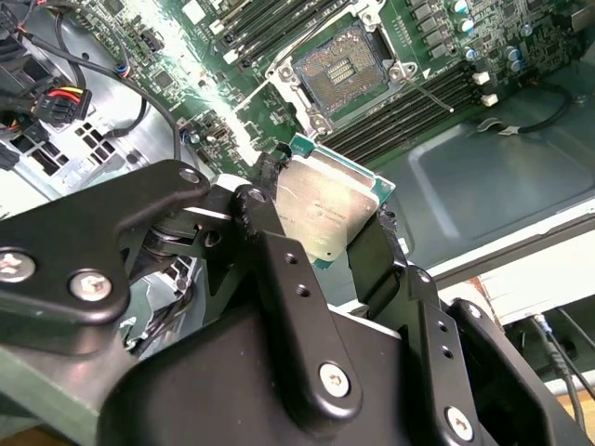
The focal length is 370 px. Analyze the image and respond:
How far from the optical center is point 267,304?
0.078 meters

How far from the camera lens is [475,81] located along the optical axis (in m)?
0.277

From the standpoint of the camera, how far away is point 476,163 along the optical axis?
0.886 feet

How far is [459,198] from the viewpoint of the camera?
0.828 ft

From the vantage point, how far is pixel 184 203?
0.102 meters

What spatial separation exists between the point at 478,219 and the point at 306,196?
0.139 m

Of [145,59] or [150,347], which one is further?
[150,347]

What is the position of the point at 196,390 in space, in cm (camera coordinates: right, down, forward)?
(-1.6, 2.7, 5.8)

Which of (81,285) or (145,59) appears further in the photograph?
(145,59)

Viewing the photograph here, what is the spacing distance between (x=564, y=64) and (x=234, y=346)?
1.105ft

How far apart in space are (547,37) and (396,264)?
10.24 inches

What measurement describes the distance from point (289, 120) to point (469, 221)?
0.541 ft

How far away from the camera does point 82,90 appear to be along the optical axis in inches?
10.60

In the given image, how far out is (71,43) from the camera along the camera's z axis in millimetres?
287

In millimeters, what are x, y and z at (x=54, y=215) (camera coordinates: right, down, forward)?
(-48, -1, 72)

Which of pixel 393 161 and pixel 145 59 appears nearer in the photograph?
pixel 145 59

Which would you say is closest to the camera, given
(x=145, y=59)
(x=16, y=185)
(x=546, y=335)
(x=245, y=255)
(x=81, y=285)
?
(x=81, y=285)

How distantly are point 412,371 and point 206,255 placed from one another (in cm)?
6.7

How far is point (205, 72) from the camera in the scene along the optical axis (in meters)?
0.289

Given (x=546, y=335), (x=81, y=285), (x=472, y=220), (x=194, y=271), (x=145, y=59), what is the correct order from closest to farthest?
(x=81, y=285)
(x=472, y=220)
(x=145, y=59)
(x=194, y=271)
(x=546, y=335)

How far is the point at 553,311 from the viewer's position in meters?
0.483

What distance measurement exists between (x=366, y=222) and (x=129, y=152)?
275 millimetres

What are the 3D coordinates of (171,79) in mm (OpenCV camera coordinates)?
(-100, -114, 293)
